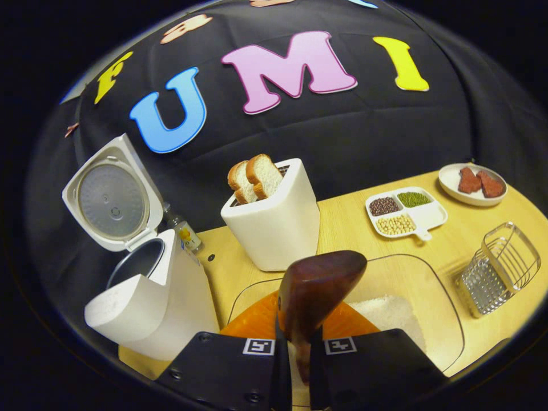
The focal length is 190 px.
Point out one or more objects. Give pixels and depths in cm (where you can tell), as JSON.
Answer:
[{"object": "rice", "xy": [393, 314], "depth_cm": 14.8}, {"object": "cooker", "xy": [153, 308]}, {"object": "wire chopstick holder", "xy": [499, 268]}, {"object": "spoon", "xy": [313, 291], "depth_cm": 6.0}, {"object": "white toaster", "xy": [273, 225], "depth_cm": 26.4}, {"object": "small bottle", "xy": [185, 231], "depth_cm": 48.6}]

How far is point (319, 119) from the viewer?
47.3cm

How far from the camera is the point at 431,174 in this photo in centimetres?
38.2

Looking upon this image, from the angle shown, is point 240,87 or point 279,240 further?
point 240,87

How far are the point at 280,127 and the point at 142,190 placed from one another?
0.412 metres

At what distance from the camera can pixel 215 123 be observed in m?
0.498

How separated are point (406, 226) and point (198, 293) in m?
0.385

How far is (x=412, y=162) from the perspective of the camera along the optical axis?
497mm

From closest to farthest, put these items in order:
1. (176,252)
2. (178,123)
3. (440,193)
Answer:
(176,252), (440,193), (178,123)

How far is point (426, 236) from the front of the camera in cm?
22.4

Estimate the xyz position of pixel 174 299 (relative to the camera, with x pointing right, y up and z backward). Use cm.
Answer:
(-12.9, -12.9, -17.4)

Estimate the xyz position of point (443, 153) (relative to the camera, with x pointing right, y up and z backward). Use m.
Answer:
(0.650, 0.245, -0.452)

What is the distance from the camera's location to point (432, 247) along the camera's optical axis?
0.683 ft

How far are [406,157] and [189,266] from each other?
711mm

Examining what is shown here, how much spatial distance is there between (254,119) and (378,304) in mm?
572

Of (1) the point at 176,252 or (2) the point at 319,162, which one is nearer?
(1) the point at 176,252

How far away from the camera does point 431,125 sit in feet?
1.350

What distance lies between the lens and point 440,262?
0.578 feet
